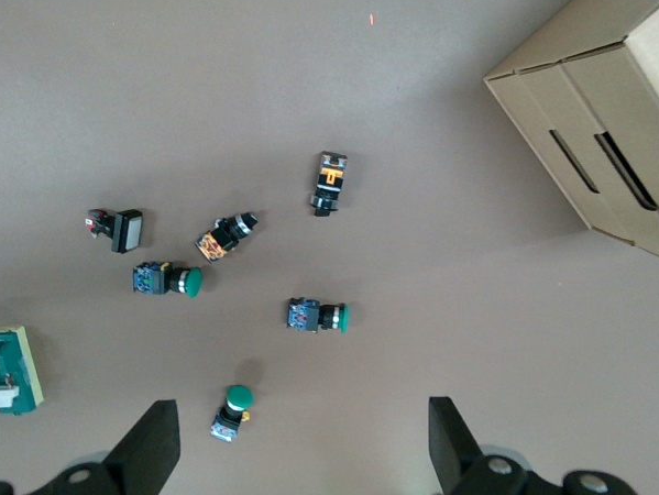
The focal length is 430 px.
Input: Estimate how far from the lens the spot at [568, 372] is. Report lengths in mm. Digits only.
Output: 607
Input: Estimate how far from the lens the spot at [33, 292] is. Report lengths in mm. Digits only.
Output: 566
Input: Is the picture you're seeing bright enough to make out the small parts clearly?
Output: Yes, the lighting is even and soft, and the small parts are easy to make out.
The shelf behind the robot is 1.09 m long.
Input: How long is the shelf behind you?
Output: 1.09 m
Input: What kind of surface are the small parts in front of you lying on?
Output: They are lying on a plain, smooth grey surface.
Input: At what distance from the camera does the green push buttons at [234, 413] appear in mm? Digits only.
Output: 589
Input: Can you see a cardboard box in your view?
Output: Yes, there is a cardboard box at the upper right.
